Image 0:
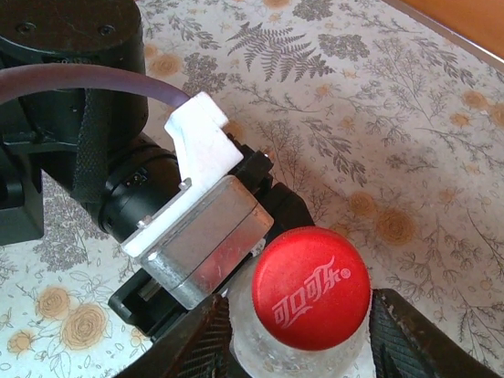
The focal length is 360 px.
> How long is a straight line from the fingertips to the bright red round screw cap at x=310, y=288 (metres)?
0.017m
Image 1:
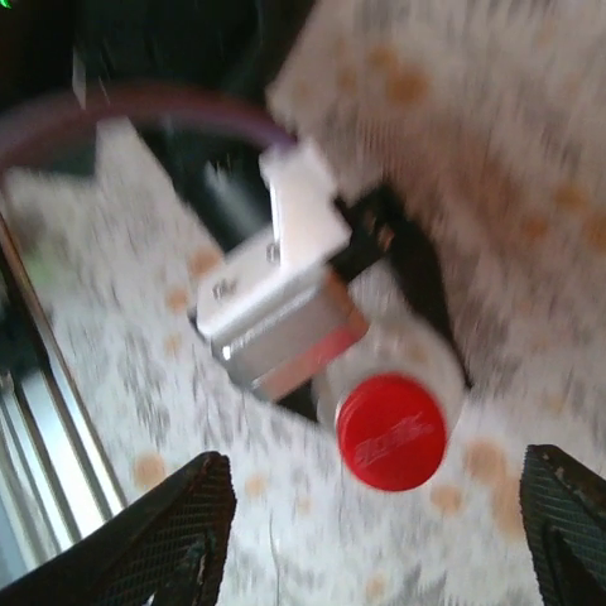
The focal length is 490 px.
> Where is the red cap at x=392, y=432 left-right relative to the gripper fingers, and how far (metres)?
right: 0.004m
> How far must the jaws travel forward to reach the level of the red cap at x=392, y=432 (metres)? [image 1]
0.030m
